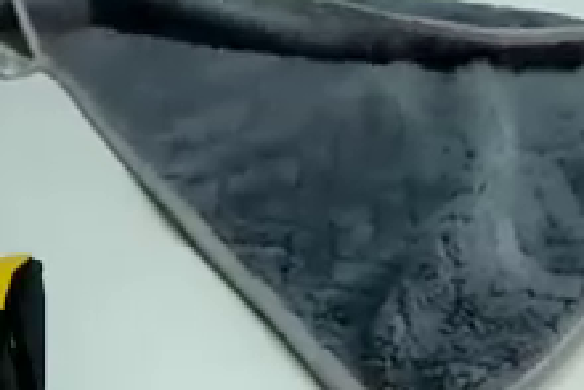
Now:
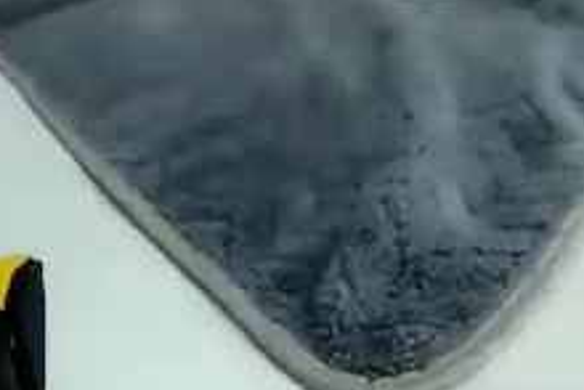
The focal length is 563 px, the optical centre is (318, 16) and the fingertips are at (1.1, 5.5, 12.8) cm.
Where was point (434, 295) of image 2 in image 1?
[486, 334]
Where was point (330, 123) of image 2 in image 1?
[388, 149]
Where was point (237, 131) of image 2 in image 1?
[296, 153]
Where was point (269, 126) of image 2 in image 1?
[326, 147]
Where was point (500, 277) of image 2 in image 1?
[551, 322]
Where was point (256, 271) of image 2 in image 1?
[313, 299]
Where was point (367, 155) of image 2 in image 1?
[427, 188]
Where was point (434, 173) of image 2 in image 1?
[493, 211]
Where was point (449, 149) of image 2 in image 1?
[508, 186]
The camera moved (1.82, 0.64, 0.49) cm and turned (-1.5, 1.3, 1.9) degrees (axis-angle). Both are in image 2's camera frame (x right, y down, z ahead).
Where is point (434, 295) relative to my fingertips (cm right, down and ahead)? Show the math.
Same point in image 1: (486, 334)
Lens distortion: too large to triangulate
Depth ≈ 14.9 cm
Right of the camera ≈ 3.4 cm
Down from the camera ≈ 8.2 cm
From the fingertips = (right, down, depth) − fingertips = (3.4, 8.2, 14.9) − (1.1, 5.5, 12.8) = (2.3, 2.7, 2.1) cm
Between the fingers? no
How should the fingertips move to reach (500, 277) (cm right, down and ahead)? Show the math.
Same point in image 1: (551, 322)
Lens distortion: too large to triangulate
Depth ≈ 15.2 cm
Right of the camera ≈ 5.6 cm
Down from the camera ≈ 7.9 cm
From the fingertips = (right, down, depth) − fingertips = (5.6, 7.9, 15.2) − (1.1, 5.5, 12.8) = (4.5, 2.4, 2.4) cm
Between the fingers? no
